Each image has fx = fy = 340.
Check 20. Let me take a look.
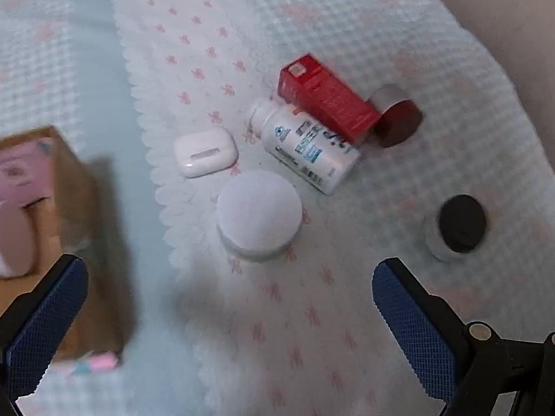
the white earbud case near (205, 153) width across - 5.6 cm
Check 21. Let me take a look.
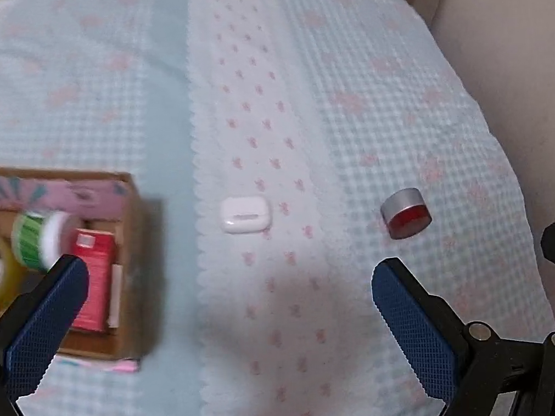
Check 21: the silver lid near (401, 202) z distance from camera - 34.6 cm
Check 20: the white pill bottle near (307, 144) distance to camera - 27.4 cm
